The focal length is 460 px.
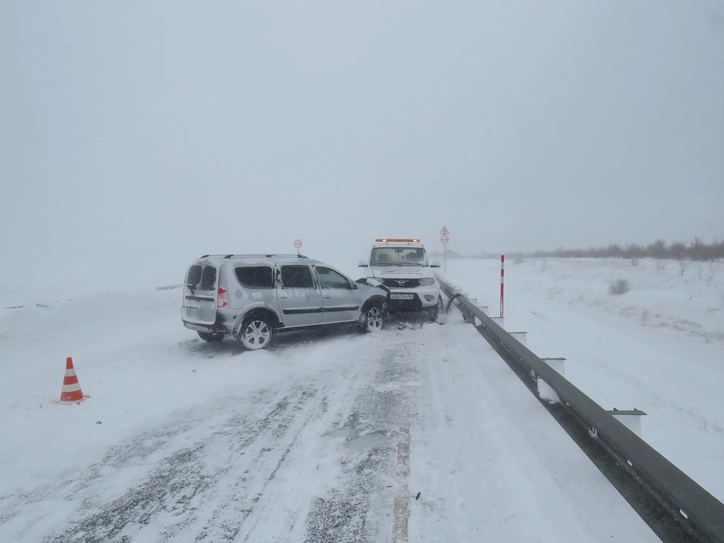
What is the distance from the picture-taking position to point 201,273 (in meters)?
8.49

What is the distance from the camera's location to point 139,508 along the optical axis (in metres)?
3.37

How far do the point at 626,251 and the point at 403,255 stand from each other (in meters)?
32.0

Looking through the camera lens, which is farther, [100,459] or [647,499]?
[100,459]

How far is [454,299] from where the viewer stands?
1286 cm

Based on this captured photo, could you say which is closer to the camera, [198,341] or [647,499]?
[647,499]

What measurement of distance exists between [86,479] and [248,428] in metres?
1.52

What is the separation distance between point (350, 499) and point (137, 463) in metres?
2.06

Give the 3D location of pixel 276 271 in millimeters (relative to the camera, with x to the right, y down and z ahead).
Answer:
(-1659, -1, 8841)

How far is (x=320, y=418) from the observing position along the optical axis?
16.9 feet

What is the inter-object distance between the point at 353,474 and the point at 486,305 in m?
11.0

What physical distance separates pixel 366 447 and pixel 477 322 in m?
5.62

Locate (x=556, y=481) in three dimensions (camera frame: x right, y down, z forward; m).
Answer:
(1.54, 1.66, 3.60)

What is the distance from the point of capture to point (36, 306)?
35.8 ft

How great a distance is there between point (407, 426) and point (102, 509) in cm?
282

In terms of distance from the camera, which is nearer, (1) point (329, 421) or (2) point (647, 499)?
(2) point (647, 499)

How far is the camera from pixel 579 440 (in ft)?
12.2

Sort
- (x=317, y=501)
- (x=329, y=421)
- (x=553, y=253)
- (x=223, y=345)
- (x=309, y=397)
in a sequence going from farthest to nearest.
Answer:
(x=553, y=253)
(x=223, y=345)
(x=309, y=397)
(x=329, y=421)
(x=317, y=501)

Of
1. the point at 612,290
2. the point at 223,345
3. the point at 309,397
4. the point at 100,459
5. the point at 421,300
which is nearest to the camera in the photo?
the point at 100,459

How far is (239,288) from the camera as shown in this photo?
8.11m

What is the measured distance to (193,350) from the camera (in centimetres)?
869

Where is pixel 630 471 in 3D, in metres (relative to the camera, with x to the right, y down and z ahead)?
(1.75, 1.31, 2.96)

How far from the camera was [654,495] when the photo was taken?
269 centimetres
